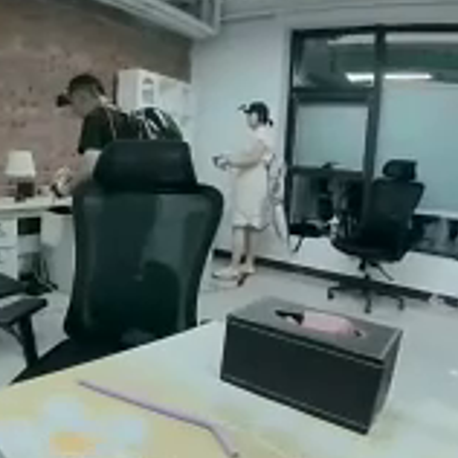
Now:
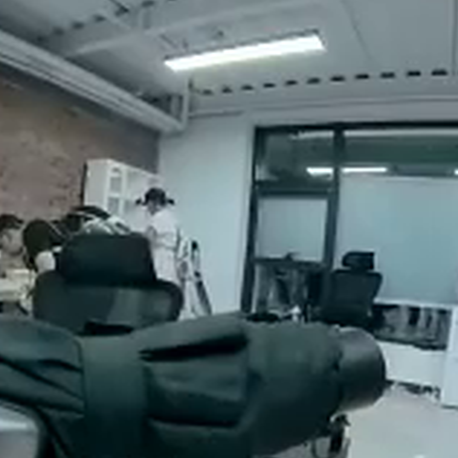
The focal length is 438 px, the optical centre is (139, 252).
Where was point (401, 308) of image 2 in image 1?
[442, 221]
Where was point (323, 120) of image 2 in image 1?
[363, 22]
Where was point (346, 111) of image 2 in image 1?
[387, 13]
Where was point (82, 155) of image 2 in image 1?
[112, 65]
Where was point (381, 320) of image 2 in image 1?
[421, 232]
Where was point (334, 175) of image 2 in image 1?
[375, 81]
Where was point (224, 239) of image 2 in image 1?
[261, 148]
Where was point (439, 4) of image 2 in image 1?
out of view
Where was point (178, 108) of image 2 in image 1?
[209, 12]
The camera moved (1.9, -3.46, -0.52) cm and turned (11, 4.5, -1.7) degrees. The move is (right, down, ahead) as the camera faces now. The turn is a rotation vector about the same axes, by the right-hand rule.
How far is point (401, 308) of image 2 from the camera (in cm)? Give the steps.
Match in image 1: (442, 221)
Lens distortion: too large to triangulate
Depth by eye ~ 382.5 cm
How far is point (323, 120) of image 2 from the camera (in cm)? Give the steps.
Match in image 1: (363, 22)
Lens distortion: too large to triangulate
Depth by eye ~ 423.6 cm
